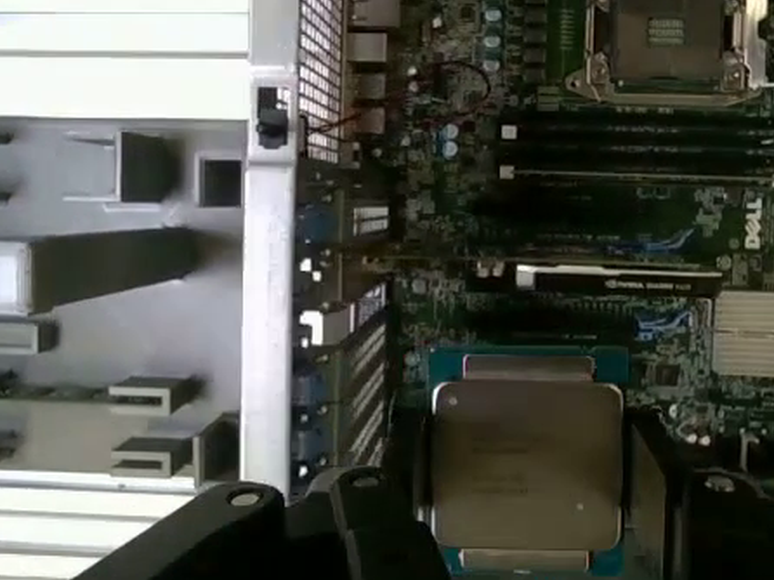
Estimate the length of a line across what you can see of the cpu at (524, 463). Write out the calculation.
Real span ≈ 5.0 cm
Opposite edges: (523, 569), (526, 348)
Apparent span = sqrt((526 - 523)^2 + (569 - 348)^2) = 221 px
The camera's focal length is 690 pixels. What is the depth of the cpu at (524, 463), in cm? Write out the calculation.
Depth = focal length * real span / apparent span = 690 * 5.0 / 221 = 15.6 cm
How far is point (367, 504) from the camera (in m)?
0.105
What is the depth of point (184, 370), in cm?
39.9
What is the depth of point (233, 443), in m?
0.388
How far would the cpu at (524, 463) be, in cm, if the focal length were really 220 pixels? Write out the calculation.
Depth = focal length * real span / apparent span = 220 * 5.0 / 221 = 5.0 cm
